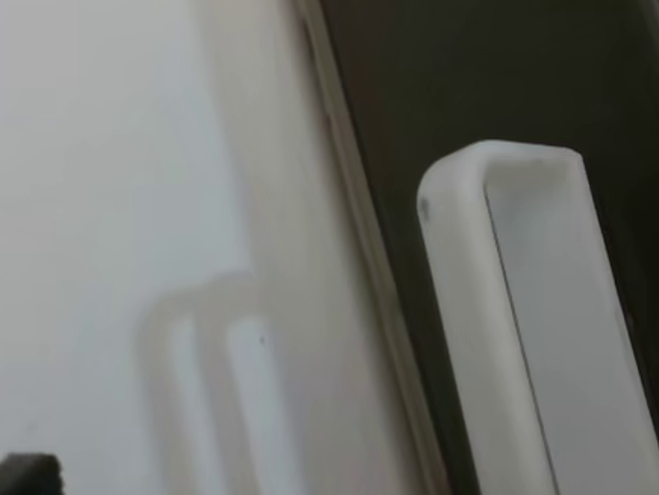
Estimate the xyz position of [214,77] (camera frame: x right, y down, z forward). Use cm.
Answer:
(-2.8, -4.1, 22.4)

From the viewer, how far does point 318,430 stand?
8.36 inches

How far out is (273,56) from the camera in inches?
9.32

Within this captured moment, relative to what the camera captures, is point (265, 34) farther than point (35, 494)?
Yes

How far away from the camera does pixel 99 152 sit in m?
0.20

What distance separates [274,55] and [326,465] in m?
0.10

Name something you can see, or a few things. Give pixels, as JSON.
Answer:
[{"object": "white handle", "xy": [530, 392]}]

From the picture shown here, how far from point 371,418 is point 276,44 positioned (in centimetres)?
9.8

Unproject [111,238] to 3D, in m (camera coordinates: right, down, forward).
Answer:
(-0.045, -0.002, 0.194)

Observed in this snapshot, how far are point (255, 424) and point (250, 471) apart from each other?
1.0cm

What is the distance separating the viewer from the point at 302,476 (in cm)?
20.7

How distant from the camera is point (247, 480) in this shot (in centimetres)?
19.8

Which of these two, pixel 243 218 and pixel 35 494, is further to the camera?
pixel 243 218

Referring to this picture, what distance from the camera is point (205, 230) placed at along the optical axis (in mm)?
209

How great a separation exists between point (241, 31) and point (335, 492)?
0.377 ft

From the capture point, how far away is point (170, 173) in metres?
0.21

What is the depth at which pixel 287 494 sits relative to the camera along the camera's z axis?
0.20 meters
